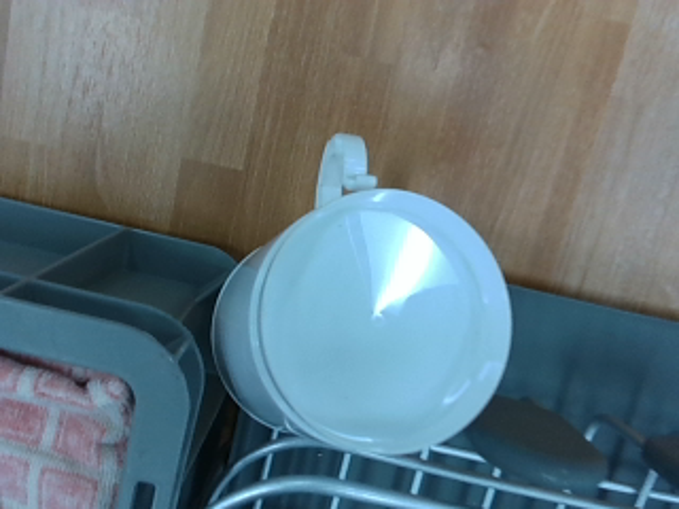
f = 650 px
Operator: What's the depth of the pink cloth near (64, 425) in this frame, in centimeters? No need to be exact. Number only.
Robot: 21
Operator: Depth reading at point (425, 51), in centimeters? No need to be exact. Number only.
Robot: 28
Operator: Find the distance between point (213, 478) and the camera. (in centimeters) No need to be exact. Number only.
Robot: 28
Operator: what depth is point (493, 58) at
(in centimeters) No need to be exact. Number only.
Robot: 28
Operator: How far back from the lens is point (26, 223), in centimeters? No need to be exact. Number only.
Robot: 28
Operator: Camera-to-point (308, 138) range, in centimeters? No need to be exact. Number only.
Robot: 28
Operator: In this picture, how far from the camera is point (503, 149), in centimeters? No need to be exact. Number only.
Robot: 28
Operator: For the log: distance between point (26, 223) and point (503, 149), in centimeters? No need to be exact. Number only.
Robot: 21
